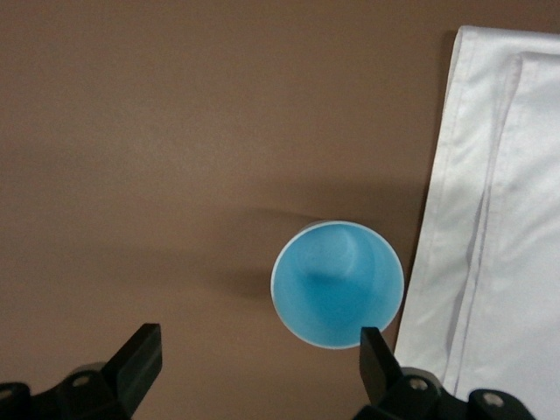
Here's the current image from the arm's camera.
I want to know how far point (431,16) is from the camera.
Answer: 25.5 centimeters
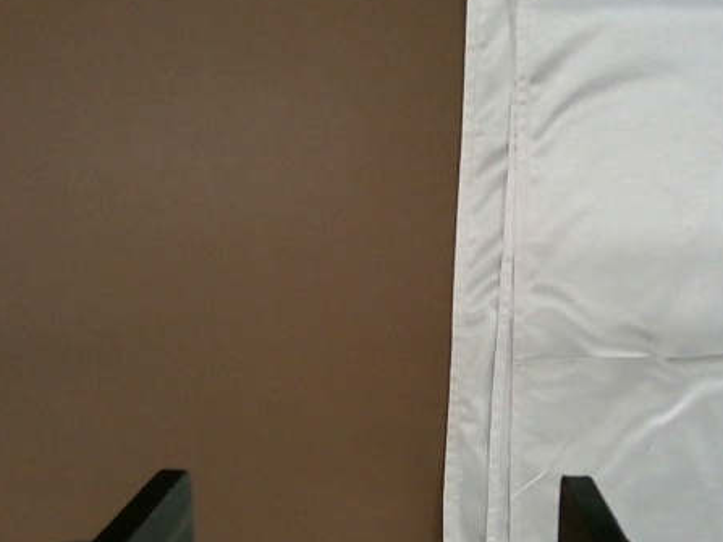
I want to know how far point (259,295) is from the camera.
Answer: 60.2 centimeters
